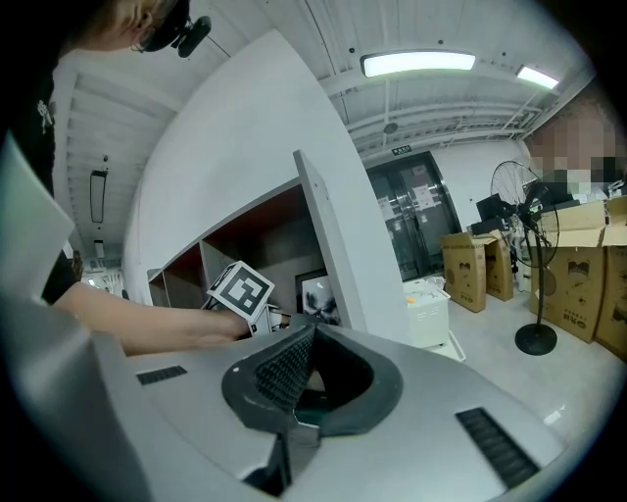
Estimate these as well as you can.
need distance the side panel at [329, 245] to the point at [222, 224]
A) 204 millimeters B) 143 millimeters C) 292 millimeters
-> A)
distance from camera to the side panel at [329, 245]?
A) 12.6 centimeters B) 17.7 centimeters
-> B)
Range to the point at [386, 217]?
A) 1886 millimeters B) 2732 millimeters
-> B)
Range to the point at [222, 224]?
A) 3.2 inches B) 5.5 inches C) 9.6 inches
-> C)
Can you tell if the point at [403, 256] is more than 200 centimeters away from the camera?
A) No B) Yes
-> B)
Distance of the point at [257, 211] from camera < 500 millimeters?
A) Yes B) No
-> A)
